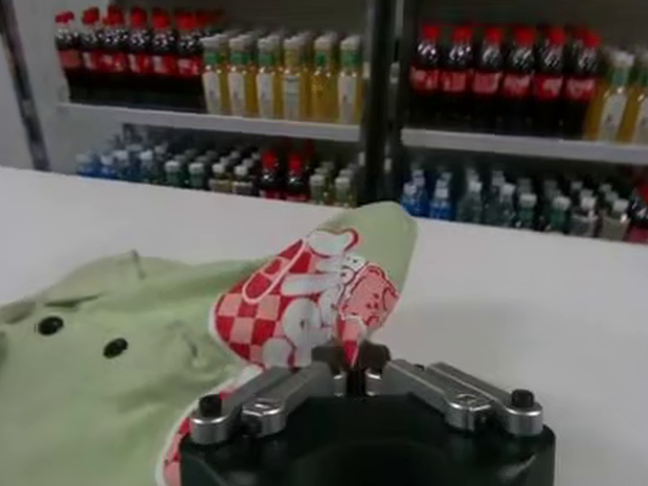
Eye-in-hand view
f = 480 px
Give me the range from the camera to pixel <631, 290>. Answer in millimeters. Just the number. 394
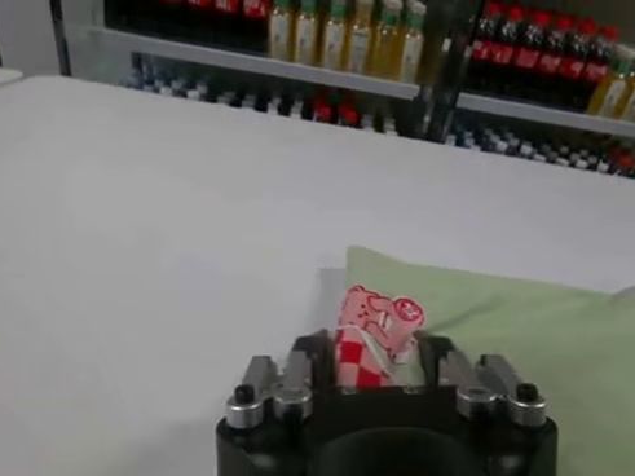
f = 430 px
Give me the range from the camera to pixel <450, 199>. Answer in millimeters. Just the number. 421
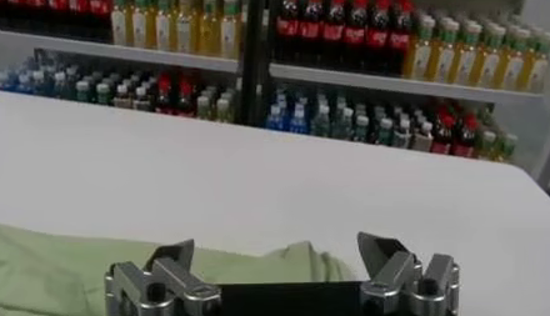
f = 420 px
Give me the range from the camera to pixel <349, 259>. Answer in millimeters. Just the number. 416
